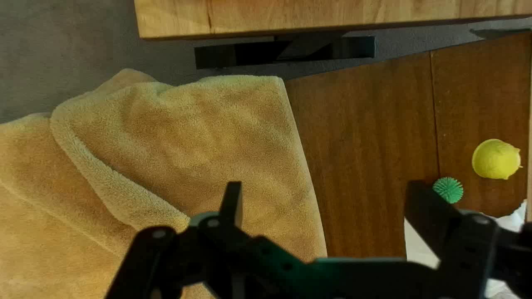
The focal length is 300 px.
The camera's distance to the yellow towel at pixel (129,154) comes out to 0.400 m.
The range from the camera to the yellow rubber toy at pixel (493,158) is 0.436 m.
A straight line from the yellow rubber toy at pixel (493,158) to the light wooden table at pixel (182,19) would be 0.483 m long.
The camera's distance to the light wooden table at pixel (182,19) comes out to 0.423 m.
